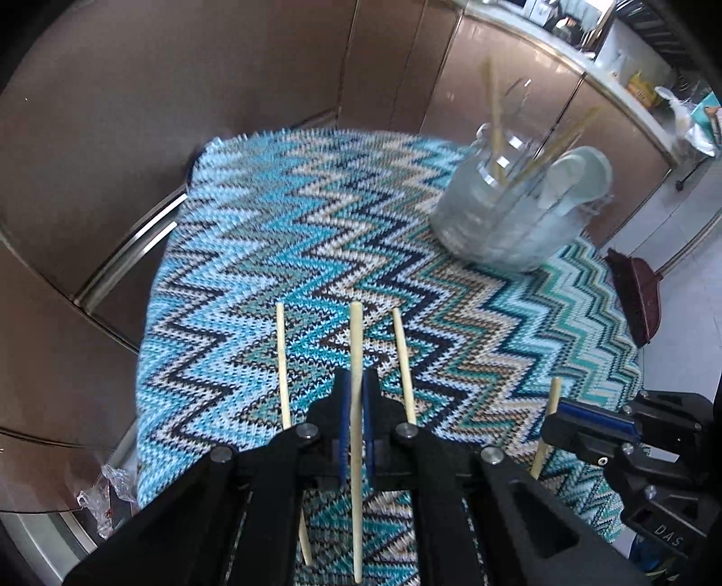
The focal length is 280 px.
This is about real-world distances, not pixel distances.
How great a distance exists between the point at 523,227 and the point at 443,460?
0.683 ft

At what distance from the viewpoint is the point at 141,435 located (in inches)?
5.50

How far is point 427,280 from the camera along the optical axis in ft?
0.774

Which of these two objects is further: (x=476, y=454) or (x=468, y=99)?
(x=468, y=99)

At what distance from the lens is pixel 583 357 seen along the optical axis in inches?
9.00

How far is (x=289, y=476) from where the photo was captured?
6.1cm

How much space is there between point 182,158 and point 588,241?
2.005ft

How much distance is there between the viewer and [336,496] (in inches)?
5.91

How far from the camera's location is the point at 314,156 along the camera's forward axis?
0.959ft

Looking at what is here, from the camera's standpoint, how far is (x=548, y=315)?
24.4 cm

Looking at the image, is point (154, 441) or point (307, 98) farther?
point (307, 98)

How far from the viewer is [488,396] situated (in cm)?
19.7

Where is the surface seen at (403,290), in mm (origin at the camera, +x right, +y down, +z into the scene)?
(38, -11, 228)

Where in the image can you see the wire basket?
(510, 212)

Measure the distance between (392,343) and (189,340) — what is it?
6.09 inches

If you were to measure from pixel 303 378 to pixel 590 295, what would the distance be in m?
0.367

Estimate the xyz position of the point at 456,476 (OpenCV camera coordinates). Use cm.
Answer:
(2.8, 4.8, 6.2)
